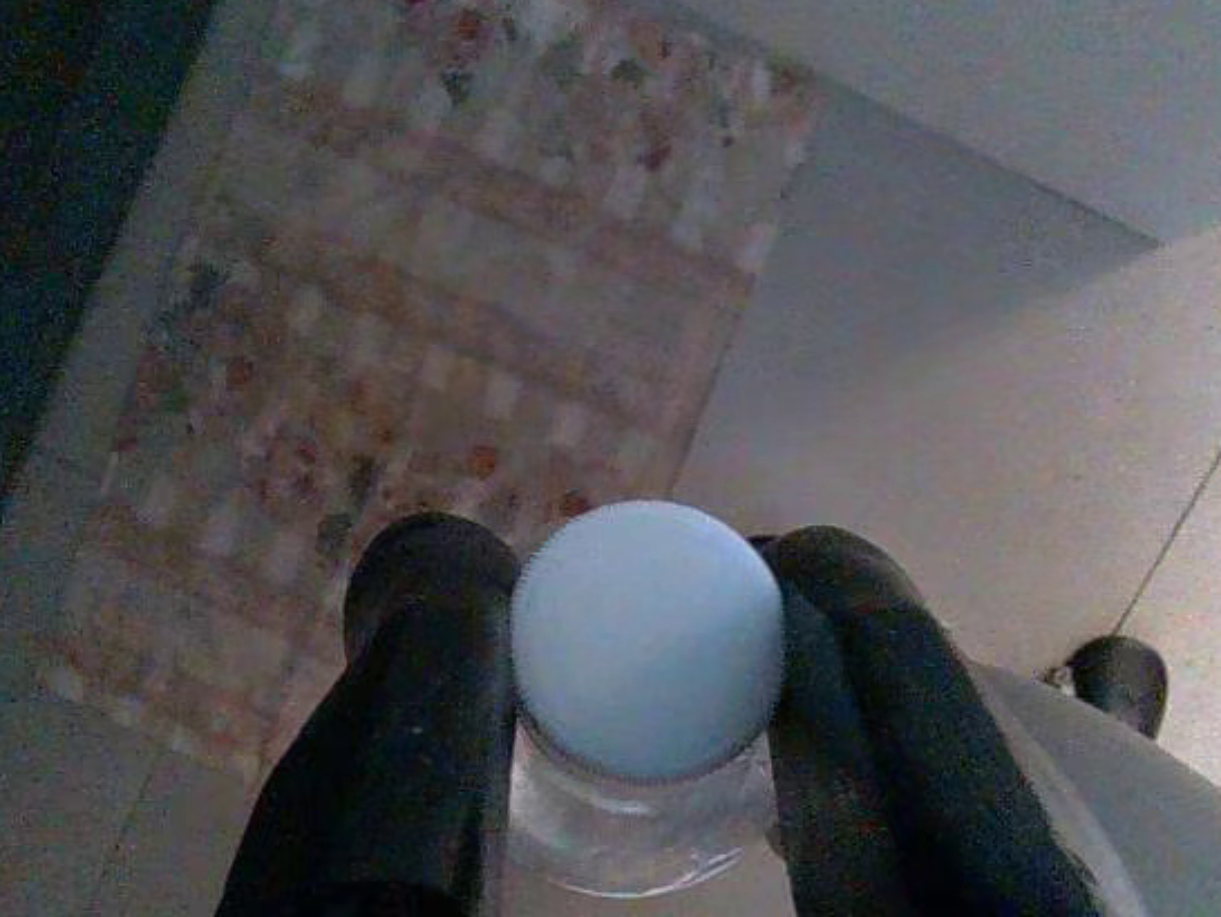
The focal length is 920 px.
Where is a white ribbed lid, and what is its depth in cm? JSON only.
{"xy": [647, 613], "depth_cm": 8.6}
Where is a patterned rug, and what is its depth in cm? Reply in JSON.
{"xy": [468, 260], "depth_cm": 68.6}
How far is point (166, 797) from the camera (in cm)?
73.4
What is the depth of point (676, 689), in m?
0.085
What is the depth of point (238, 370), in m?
0.704
